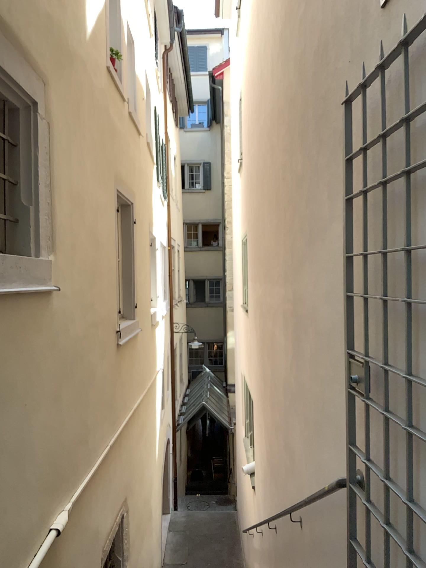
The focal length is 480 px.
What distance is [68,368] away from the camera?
3.39 meters

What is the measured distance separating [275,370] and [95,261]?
1.83 m

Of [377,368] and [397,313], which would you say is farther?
[377,368]

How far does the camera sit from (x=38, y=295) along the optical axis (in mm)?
2732

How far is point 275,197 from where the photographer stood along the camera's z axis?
4.28 meters

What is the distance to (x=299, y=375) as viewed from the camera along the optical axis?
335 cm

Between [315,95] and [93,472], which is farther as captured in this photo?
[93,472]

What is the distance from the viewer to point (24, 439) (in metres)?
2.56

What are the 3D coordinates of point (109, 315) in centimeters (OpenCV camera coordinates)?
(-104, 32, 475)

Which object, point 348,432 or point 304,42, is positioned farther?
point 304,42

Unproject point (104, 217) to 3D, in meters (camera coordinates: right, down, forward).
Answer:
(-1.04, -0.61, 4.54)

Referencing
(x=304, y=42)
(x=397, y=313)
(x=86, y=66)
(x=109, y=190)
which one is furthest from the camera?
(x=109, y=190)

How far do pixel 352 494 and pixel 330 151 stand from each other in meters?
1.56

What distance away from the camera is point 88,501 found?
3.88m

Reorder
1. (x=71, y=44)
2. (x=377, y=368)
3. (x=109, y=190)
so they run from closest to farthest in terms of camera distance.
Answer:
(x=377, y=368), (x=71, y=44), (x=109, y=190)

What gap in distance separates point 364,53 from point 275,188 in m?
2.45

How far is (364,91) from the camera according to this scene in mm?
1687

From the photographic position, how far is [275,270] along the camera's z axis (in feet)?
13.8

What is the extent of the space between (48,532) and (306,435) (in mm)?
1743

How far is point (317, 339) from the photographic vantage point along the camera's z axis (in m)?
2.74

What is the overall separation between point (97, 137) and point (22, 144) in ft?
5.08

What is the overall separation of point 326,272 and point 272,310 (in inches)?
72.7

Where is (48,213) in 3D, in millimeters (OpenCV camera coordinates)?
(-1047, -440, 3041)
